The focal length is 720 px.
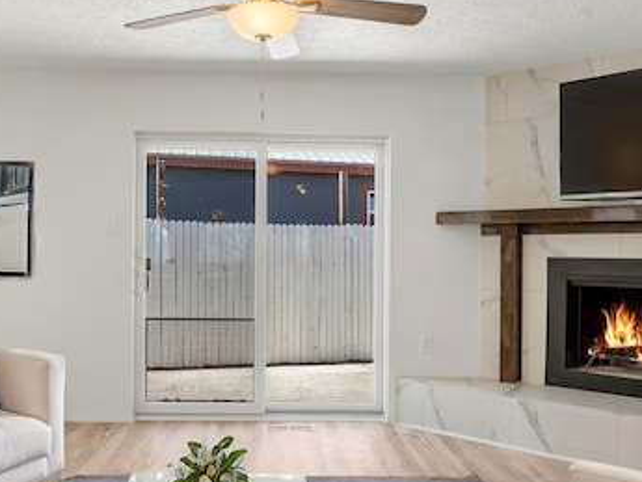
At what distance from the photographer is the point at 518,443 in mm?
4299

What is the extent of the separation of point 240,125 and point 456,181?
5.04 ft

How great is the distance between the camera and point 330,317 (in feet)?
16.9

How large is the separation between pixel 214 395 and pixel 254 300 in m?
0.73

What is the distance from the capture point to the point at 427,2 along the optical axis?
11.7 feet

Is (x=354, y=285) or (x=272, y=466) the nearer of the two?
(x=272, y=466)

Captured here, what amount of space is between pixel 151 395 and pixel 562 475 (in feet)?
8.91

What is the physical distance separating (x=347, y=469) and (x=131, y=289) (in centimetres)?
195

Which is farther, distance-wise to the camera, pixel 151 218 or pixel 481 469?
pixel 151 218

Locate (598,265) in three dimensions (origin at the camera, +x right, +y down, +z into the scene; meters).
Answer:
(1.72, 0.15, 4.55)

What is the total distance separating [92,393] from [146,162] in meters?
1.64

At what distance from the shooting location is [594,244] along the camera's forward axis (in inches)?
180

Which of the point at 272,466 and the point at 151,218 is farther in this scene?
the point at 151,218

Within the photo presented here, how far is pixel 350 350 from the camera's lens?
5.19m

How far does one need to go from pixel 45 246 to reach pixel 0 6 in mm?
1758

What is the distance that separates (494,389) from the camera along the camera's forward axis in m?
4.54

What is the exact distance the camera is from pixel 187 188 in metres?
5.01

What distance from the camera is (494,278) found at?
494 centimetres

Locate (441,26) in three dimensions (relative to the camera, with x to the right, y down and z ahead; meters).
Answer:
(0.65, -1.16, 3.93)

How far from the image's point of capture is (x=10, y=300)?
188 inches

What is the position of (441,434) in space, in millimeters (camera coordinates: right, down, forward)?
(770, 1242, 4618)
